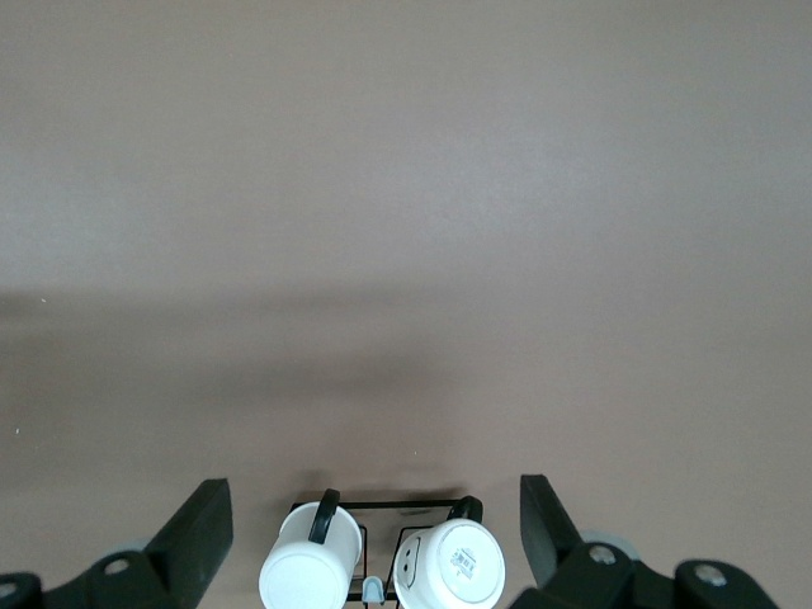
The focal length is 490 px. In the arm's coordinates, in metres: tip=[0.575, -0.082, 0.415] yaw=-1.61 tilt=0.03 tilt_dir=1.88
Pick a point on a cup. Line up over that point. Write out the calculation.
Cup: pixel (308, 567)
Going straight down, the gripper lands at: (408, 311)
Error right in the picture: about -0.094 m
Error up in the picture: about -0.223 m
Picture right, in the arm's axes = (cos(yaw), sin(yaw)) = (cos(-1.61), sin(-1.61)) = (-0.039, -0.999)
Picture up, in the arm's axes = (-sin(yaw), cos(yaw)) = (0.999, -0.039)
Move = error right * picture right + error up * picture up = -0.094 * (-0.039, -0.999) + (-0.223) * (0.999, -0.039) = (-0.219, 0.103) m
Goal = tip + move = (0.575, -0.082) + (-0.219, 0.103) = (0.356, 0.021) m
Length of the move = sqrt((-0.219)^2 + 0.103^2) = 0.242 m
Already lined up (within 0.02 m)? 0.242 >= 0.02, so no
